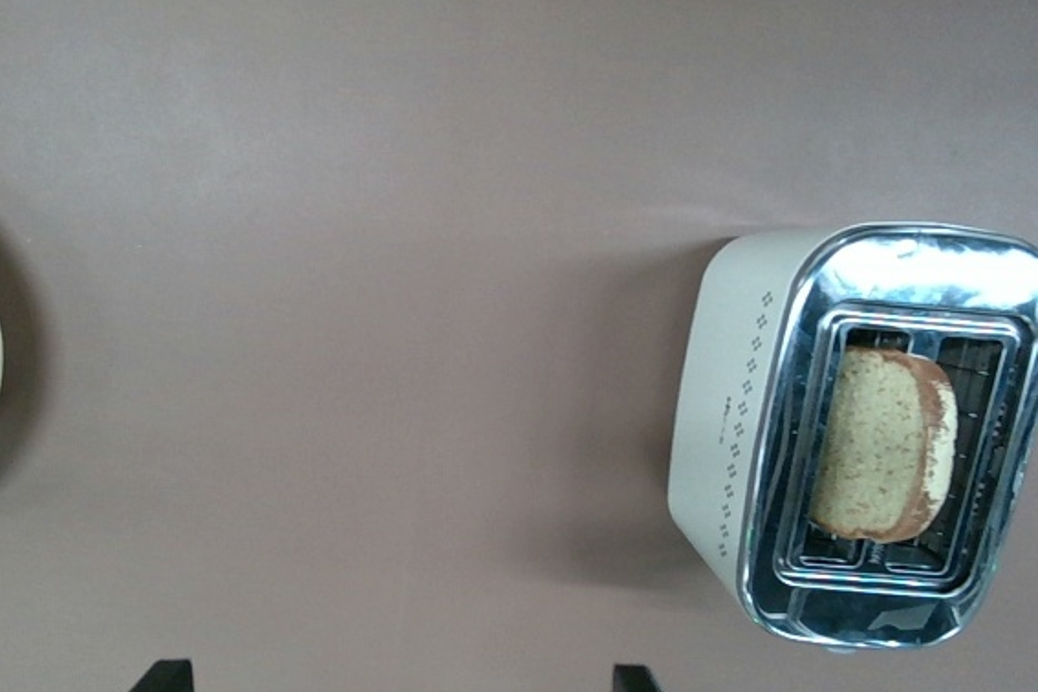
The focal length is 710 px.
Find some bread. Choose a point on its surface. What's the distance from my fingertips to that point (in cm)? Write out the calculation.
Where the fingertips would meet: at (410, 680), depth ≈ 16.4 cm
Bread: at (883, 442), depth ≈ 38.1 cm
Forward = object depth − fingertip depth = 38.1 − 16.4 = 21.7 cm
Right of the fingertips ≈ 24.2 cm
Down from the fingertips ≈ -4.9 cm
Distance = √(forward² + right² + down²) = √(21.7² + 24.2² + (-4.9)²) = 32.9 cm
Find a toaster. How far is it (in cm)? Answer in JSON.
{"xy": [747, 420], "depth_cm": 42.3}
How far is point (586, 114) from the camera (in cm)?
52.5
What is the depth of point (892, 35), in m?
0.513
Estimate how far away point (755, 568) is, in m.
0.423
